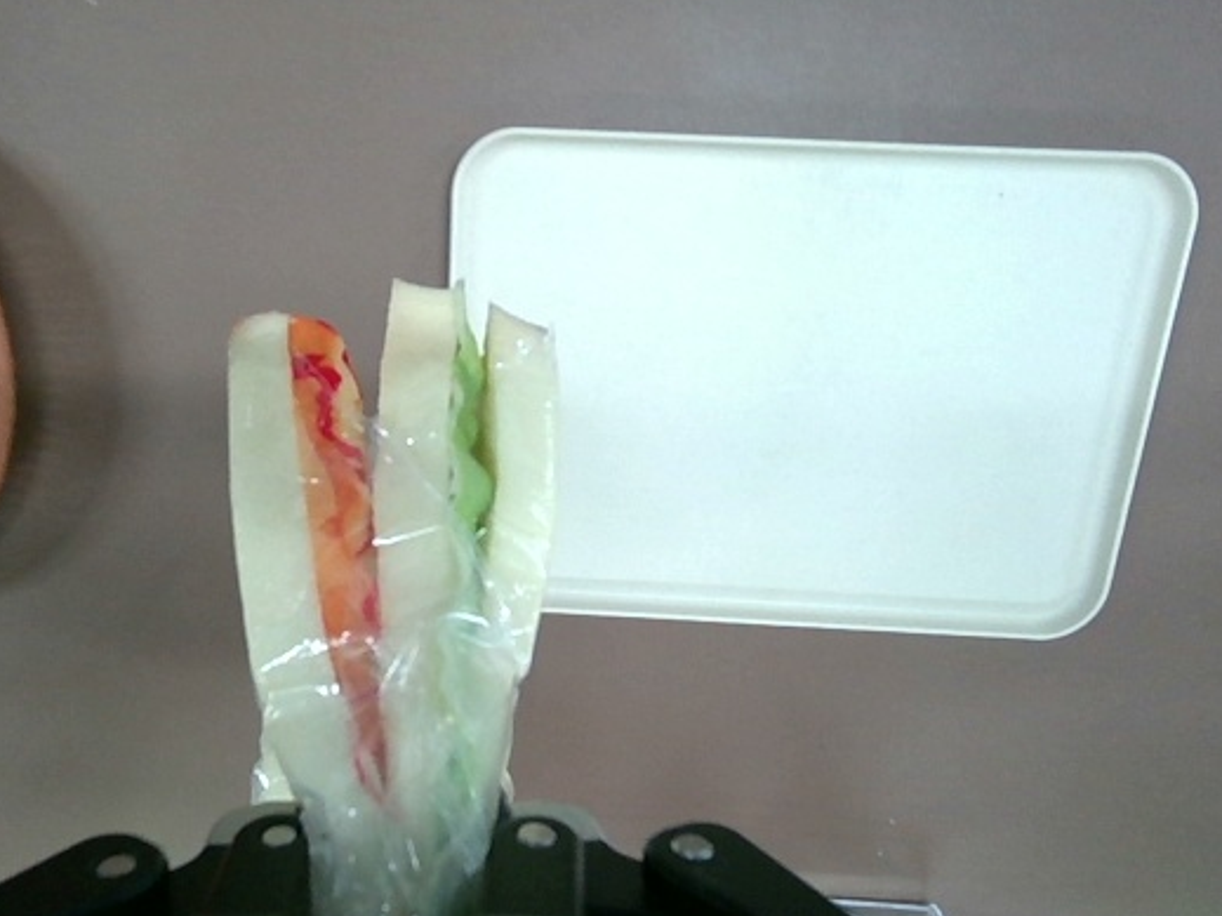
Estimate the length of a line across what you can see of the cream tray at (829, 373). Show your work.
True size: about 26.9 cm
Edge pixels: (806, 625), (827, 143)
Size in the image = sqrt((827 - 806)^2 + (625 - 143)^2) = 482 px
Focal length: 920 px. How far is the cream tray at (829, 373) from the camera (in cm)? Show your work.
Depth = focal length * true size / size in the image = 920 * 26.9 / 482 = 51.3 cm
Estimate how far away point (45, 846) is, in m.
0.607
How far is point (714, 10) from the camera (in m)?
0.458
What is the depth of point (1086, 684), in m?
0.538
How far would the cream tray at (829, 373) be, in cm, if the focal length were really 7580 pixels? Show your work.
Depth = focal length * true size / size in the image = 7580 * 26.9 / 482 = 423.0 cm
